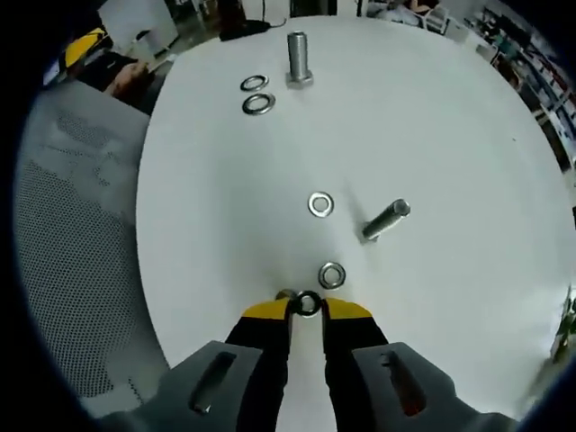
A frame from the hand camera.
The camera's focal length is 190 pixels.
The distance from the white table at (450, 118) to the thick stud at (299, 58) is 19.9 cm.
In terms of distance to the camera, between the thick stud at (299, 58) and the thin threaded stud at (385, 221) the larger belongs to the thick stud.
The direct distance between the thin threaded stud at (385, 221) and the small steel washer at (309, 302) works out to 7.6 cm.
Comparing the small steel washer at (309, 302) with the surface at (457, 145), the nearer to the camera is the small steel washer at (309, 302).
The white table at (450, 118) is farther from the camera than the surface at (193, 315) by 4.2 cm.
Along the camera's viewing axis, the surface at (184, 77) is 22.3 cm out.
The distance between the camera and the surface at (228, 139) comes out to 16.6 cm.
